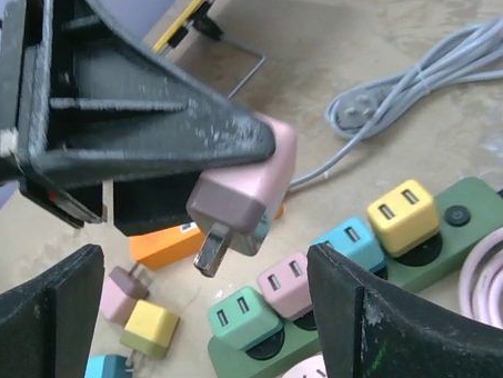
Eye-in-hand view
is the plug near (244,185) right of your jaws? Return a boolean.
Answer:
True
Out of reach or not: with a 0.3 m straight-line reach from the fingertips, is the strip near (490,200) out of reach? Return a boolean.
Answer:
False
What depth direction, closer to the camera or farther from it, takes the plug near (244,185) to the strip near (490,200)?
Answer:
Farther
